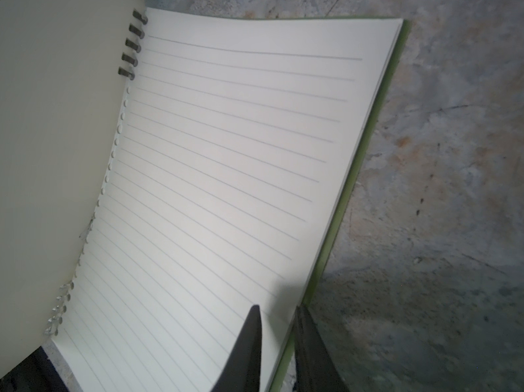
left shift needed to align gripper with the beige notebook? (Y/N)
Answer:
Y
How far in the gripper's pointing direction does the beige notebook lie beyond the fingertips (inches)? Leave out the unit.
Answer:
2.4
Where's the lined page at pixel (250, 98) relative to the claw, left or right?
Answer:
left
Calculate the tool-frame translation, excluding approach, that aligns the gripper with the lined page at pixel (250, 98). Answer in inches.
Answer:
0.6 left, 3.0 up
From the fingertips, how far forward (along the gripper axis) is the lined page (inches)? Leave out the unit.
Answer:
2.9
